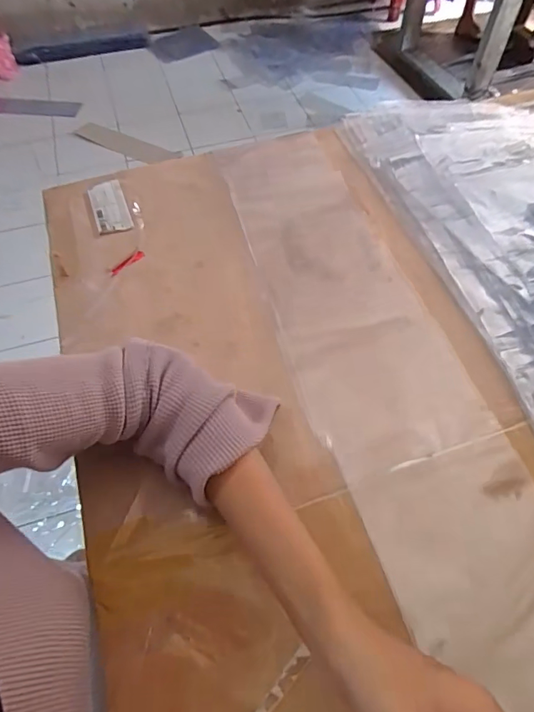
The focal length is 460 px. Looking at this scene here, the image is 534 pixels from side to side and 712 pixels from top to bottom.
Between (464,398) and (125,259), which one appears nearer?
(464,398)

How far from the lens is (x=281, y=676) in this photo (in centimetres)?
29.6

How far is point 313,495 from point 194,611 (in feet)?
0.38

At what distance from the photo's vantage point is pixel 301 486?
359 millimetres

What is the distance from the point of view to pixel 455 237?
48.5cm

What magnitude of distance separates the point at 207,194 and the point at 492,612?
48.9cm

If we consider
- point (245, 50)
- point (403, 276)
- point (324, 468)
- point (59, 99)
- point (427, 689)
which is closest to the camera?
point (427, 689)

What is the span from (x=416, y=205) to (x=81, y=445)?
447 mm

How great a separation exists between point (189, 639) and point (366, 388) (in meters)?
0.24

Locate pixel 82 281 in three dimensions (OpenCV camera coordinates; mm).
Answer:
(-194, -79, 486)

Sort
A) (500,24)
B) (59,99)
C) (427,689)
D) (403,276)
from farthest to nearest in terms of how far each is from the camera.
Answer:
1. (59,99)
2. (500,24)
3. (403,276)
4. (427,689)

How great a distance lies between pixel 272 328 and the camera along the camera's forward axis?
0.44m

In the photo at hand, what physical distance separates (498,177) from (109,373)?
1.604ft

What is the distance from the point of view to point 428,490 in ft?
1.18

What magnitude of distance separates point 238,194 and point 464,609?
1.504 feet

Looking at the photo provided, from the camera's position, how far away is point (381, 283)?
1.557ft

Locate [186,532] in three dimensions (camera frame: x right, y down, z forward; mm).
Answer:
(-60, 132, 344)

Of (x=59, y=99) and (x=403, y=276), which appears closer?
(x=403, y=276)

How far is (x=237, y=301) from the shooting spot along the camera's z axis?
0.46 m

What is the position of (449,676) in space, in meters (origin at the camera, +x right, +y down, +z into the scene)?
(0.091, 0.159, 0.229)

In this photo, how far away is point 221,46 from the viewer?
8.111 feet

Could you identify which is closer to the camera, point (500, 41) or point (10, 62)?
point (500, 41)

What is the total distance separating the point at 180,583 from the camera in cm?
32.6
